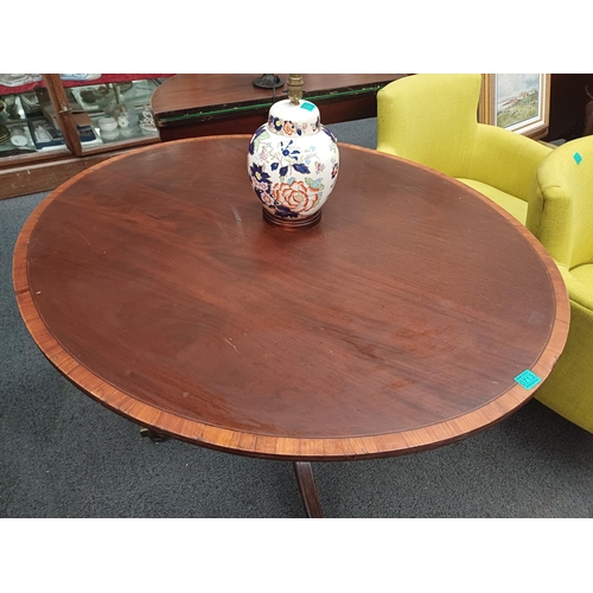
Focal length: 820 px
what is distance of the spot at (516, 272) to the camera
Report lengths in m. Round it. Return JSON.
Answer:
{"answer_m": 1.9}
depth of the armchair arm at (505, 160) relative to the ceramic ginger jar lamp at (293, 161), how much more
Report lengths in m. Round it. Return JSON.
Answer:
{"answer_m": 0.7}
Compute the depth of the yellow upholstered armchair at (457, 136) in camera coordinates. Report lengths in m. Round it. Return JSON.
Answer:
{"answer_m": 2.6}
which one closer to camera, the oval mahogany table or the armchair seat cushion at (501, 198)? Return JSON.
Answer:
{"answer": "oval mahogany table"}
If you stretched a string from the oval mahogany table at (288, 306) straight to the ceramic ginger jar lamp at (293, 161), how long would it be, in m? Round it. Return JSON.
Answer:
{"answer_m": 0.3}
